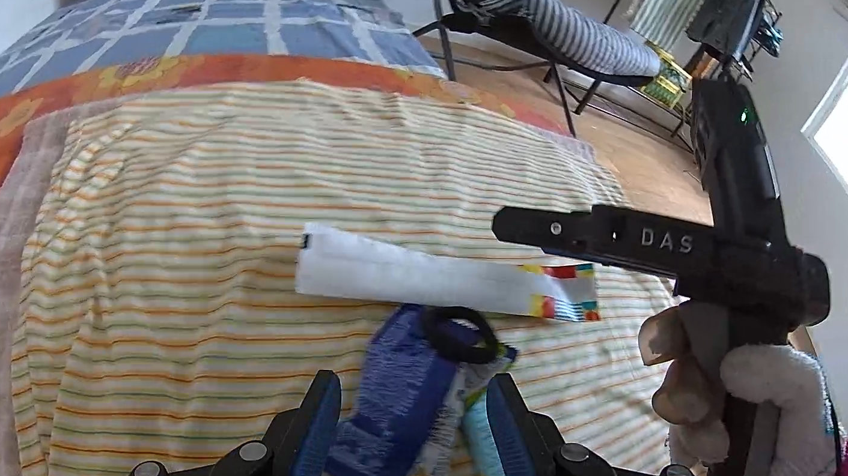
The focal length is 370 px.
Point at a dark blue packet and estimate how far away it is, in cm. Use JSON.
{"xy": [392, 419], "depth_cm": 14.3}
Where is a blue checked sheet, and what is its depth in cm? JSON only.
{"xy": [200, 29], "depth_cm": 40.4}
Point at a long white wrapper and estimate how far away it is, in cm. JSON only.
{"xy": [428, 281], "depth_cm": 18.9}
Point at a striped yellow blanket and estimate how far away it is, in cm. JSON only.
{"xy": [170, 269], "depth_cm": 16.3}
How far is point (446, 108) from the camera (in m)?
0.348
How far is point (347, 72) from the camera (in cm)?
36.3
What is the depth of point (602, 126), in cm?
151.9
